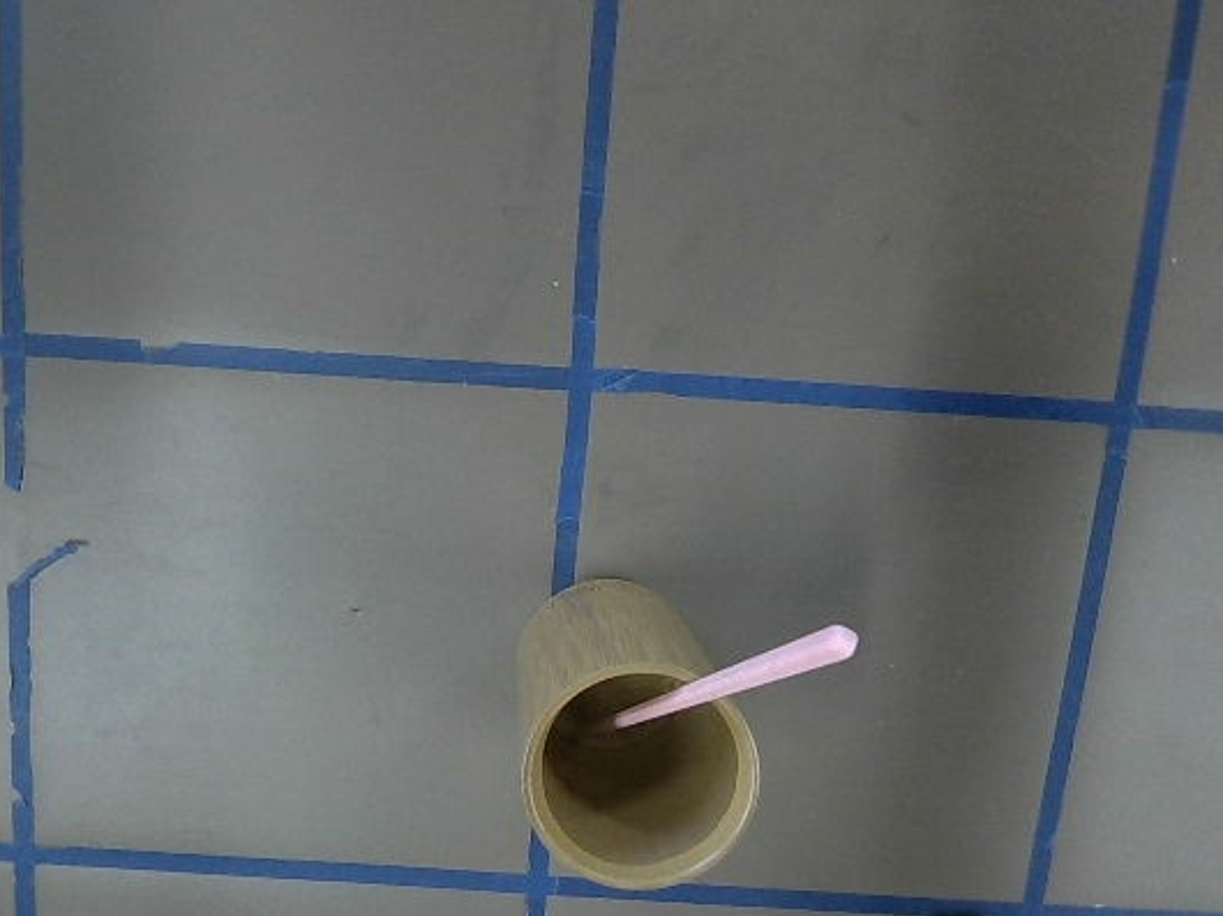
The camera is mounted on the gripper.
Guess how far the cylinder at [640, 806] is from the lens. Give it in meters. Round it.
About 0.43 m
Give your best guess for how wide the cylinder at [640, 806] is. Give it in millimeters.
About 75 mm
